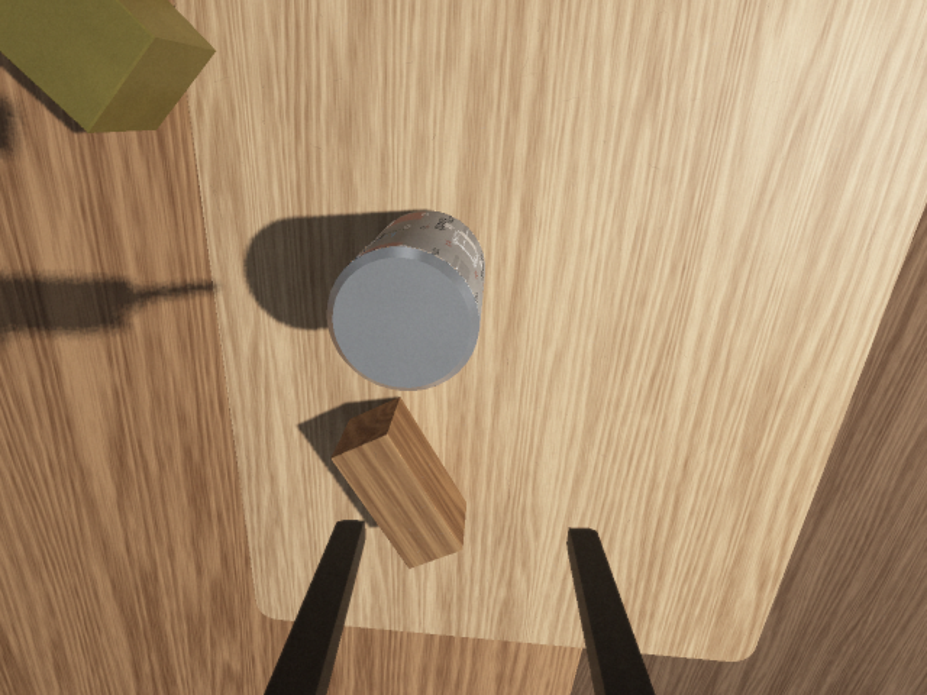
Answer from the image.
jaw tips to the block at (401,482) forward along the gripper's pointing direction: 198mm
measured fingertip distance to the can at (410,303): 145mm
end-effector offset to the block at (105,57): 179mm to the left, then 108mm up, then 198mm forward
in-plane offset from the gripper's centerline to the spot at (425,268): 22mm to the left, then 20mm up
finger alignment to the spot at (743,13): 144mm to the right, then 131mm up
the spot at (704,280) offset from the jaw tips along pointing direction: 245mm
